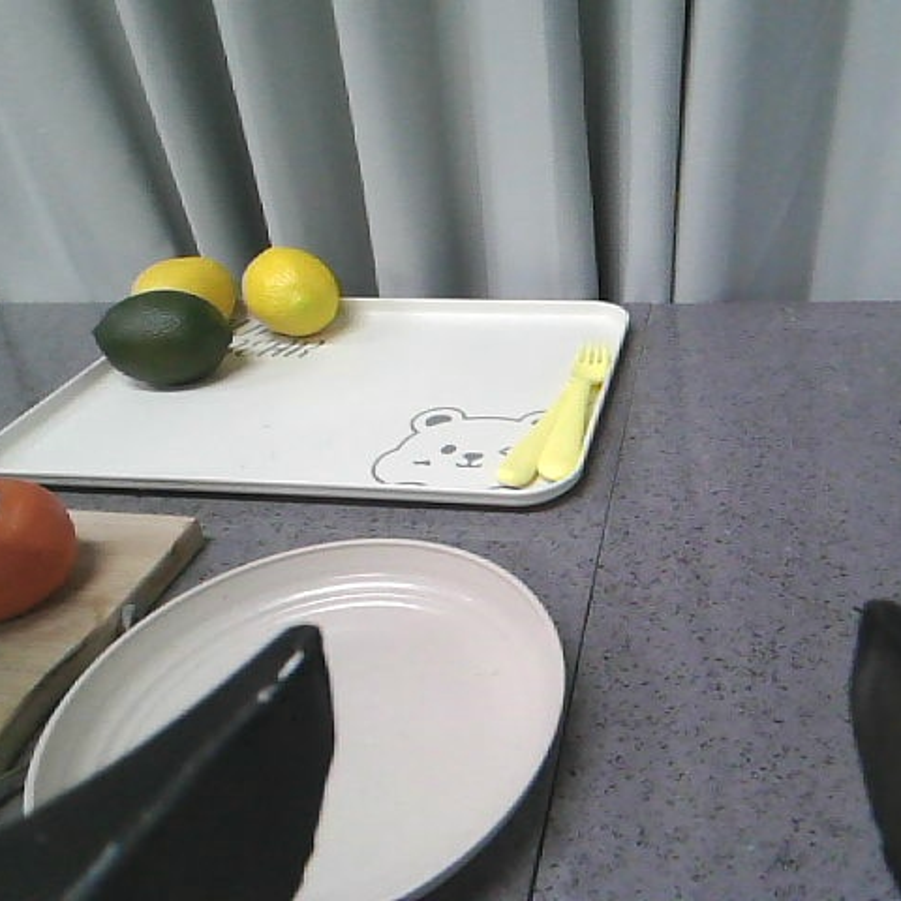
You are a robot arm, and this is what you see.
What's the remaining forward stroke to the plate at pixel column 445, row 657? Reply in plain English. Answer: 24.5 cm more.
How big is the sideways gap from the hand to the plate at pixel column 445, row 657, and which way? Reply in plain English. Answer: 6.5 cm to the left, approximately.
